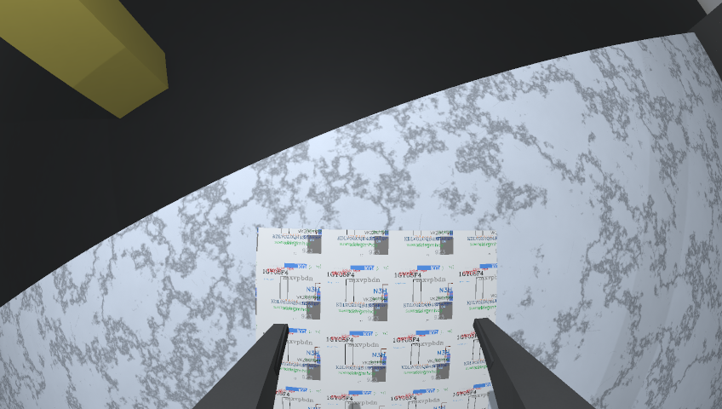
Compared with the fingertips, the point at (467, 312) sits off to the side by 80 millimetres right.
Of the point at (186, 295) and the point at (299, 309), the one the claw is nearest to is the point at (299, 309).
Distance from the fingertips to the sheet of paper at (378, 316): 98 millimetres.
The forward distance from the fingertips along the gripper's pointing direction to the point at (467, 312) is 74 millimetres.
